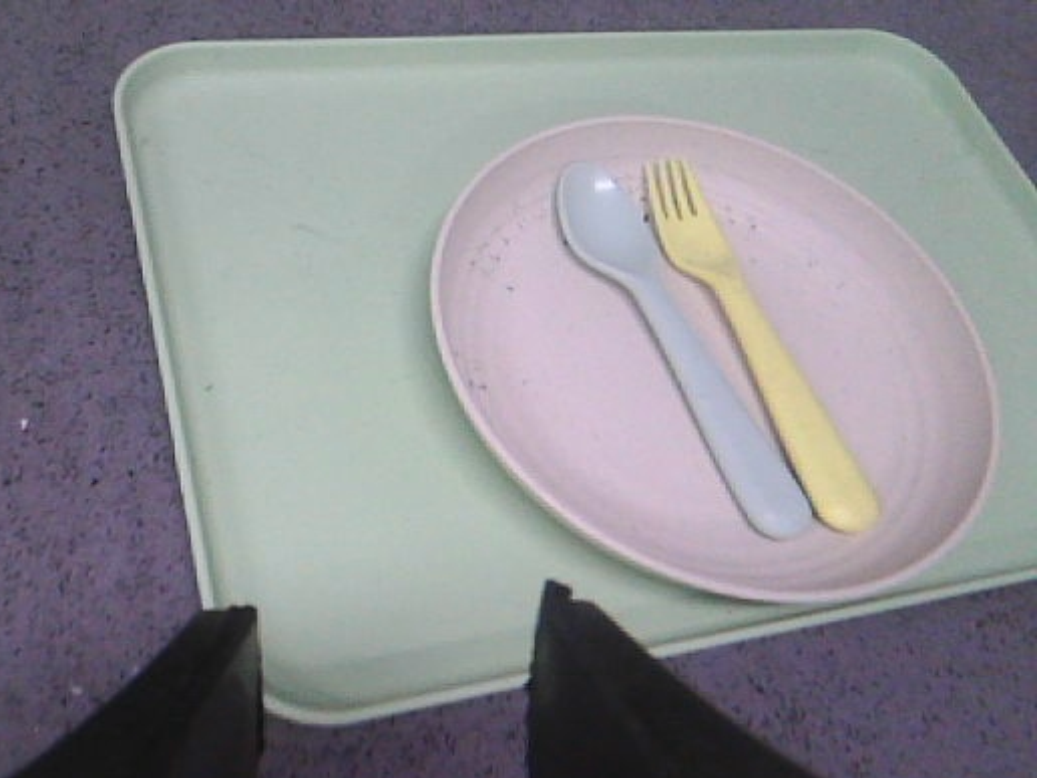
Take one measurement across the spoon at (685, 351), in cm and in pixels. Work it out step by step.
Real span ≈ 15.7 cm
Opposite edges: (567, 169), (803, 531)
Apparent span = sqrt((803 - 567)^2 + (531 - 169)^2) = 432 px
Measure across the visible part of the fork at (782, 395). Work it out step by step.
Real span ≈ 16.1 cm
Opposite edges: (651, 163), (859, 531)
Apparent span = sqrt((859 - 651)^2 + (531 - 163)^2) = 423 px
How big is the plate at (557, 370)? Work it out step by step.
Real span ≈ 19.4 cm
Opposite edges: (464, 193), (966, 528)
Apparent span = sqrt((966 - 464)^2 + (528 - 193)^2) = 604 px
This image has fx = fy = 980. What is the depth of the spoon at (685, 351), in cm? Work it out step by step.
Depth = focal length * real span / apparent span = 980 * 15.7 / 432 = 35.6 cm
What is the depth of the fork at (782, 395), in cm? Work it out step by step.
Depth = focal length * real span / apparent span = 980 * 16.1 / 423 = 37.3 cm
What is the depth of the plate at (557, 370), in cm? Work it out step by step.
Depth = focal length * real span / apparent span = 980 * 19.4 / 604 = 31.5 cm
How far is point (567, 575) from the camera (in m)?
0.307
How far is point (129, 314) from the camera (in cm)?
32.7
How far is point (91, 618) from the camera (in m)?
0.275
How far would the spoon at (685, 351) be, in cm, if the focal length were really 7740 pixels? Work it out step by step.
Depth = focal length * real span / apparent span = 7740 * 15.7 / 432 = 281.3 cm
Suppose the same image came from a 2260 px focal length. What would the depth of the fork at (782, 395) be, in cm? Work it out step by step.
Depth = focal length * real span / apparent span = 2260 * 16.1 / 423 = 86.0 cm
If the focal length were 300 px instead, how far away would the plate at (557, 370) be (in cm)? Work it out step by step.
Depth = focal length * real span / apparent span = 300 * 19.4 / 604 = 9.6 cm
